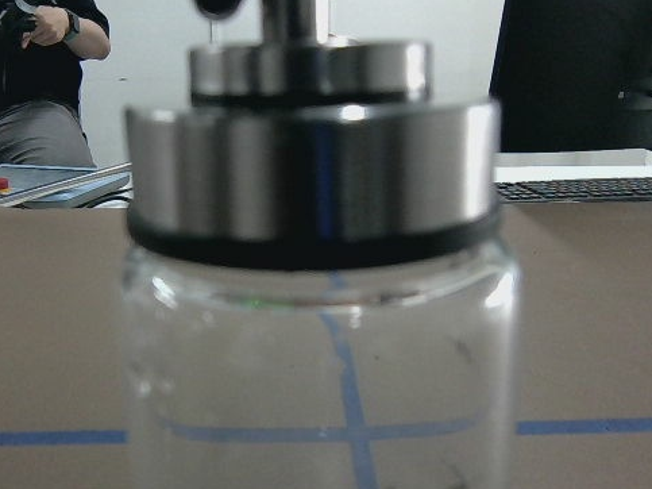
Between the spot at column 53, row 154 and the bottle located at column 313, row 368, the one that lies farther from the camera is the spot at column 53, row 154.
